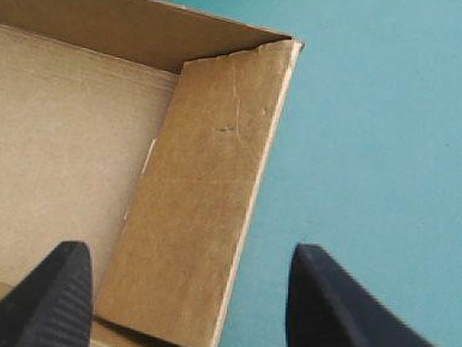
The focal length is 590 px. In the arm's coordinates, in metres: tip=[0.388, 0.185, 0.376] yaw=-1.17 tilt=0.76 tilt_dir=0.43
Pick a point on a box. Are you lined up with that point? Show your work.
Box: at (1, 106)
Going straight down, the gripper lands at: (192, 339)
Gap right in the image ≈ -0.144 m
Gap up in the image ≈ 0.166 m
Image right, in the arm's axes = (cos(yaw), sin(yaw)) = (cos(-1.17), sin(-1.17)) = (0.390, -0.921)
Image up, in the arm's axes = (-sin(yaw), cos(yaw)) = (0.921, 0.390)
Move = gap right × image right + gap up × image up = -0.144 × (0.390, -0.921) + 0.166 × (0.921, 0.390) = (0.097, 0.197) m
New position = tip + move = (0.388, 0.185) + (0.097, 0.197) = (0.485, 0.382) m
Distance to move = √(0.097² + 0.197²) = 0.220 m
Lined up (within 0.02 m)? 0.220 ≥ 0.02, so no
